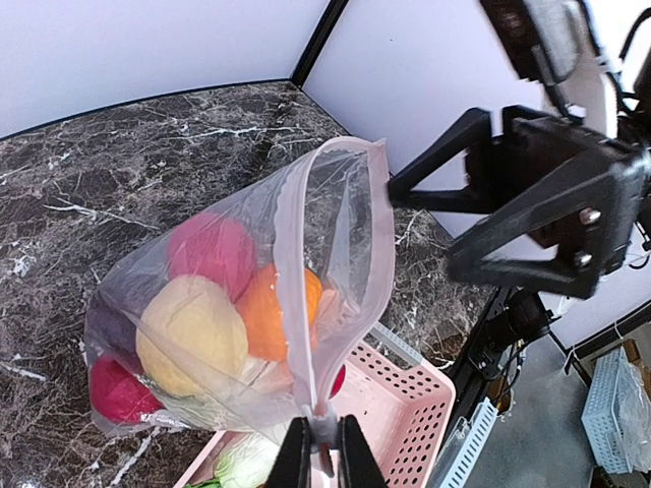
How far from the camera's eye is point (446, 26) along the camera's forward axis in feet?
1.993

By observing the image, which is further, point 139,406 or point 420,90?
point 420,90

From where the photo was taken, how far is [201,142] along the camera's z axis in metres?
0.558

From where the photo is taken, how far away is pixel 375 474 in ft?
0.207

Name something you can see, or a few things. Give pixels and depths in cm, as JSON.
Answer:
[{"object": "pinkish zipper", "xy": [305, 376], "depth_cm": 9.9}]

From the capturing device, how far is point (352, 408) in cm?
39.7

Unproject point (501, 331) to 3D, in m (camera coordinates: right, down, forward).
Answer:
(0.326, 0.153, 0.542)

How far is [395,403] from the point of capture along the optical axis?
1.387 feet

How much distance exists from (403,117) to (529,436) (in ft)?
2.377

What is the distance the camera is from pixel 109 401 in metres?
0.222

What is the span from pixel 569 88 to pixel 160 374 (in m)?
0.278

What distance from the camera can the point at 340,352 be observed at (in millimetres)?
115

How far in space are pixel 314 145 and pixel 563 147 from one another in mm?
600

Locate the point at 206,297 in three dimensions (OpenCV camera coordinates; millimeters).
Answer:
(-66, 32, 202)

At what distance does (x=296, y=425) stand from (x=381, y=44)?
0.832 meters

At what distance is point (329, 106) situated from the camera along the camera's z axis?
87.6cm

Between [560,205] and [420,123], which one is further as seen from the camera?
[420,123]

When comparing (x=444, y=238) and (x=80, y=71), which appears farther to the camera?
(x=444, y=238)
